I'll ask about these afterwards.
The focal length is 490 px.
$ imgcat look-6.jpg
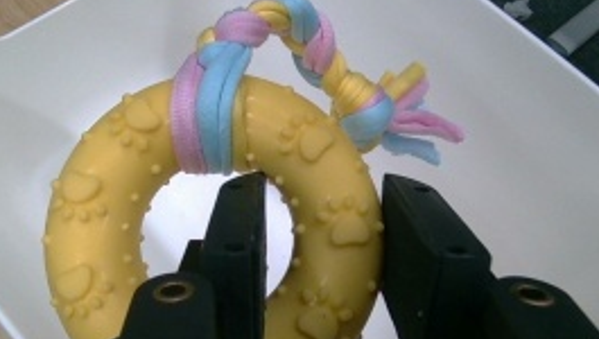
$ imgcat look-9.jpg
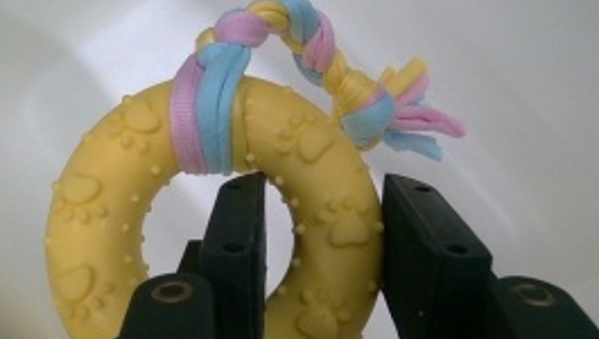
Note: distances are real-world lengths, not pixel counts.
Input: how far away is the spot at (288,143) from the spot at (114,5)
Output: I'd say 197 mm.
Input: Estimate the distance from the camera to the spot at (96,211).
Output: The spot at (96,211) sits about 91 mm away.
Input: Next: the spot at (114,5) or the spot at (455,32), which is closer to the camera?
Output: The spot at (455,32) is the nearer one.
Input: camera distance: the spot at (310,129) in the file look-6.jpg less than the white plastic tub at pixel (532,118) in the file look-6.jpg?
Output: Yes.
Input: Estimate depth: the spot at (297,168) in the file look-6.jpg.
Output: It's about 94 mm away.
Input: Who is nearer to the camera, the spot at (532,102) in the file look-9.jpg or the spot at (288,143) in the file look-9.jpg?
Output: Looks like the spot at (288,143) in the file look-9.jpg.
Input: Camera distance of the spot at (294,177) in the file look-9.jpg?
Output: Its depth is about 94 mm.
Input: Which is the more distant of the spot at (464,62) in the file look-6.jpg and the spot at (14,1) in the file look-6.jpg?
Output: The spot at (14,1) in the file look-6.jpg, by depth.
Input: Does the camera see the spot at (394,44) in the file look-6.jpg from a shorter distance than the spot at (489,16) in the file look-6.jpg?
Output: No.
